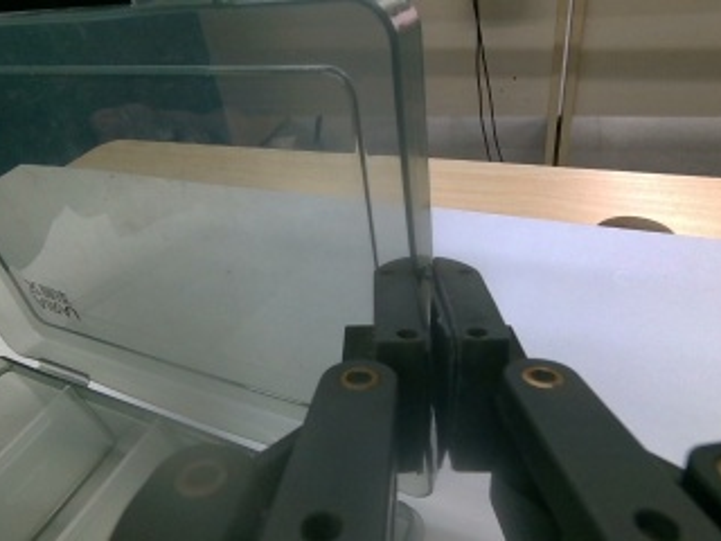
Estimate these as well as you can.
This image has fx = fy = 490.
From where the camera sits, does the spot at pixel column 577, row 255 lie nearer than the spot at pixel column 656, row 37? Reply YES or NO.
YES

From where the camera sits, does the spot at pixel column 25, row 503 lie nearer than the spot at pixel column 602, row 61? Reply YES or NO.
YES

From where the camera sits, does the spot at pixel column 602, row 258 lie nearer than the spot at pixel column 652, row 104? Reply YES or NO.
YES

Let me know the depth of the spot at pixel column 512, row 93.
around 134.6 cm

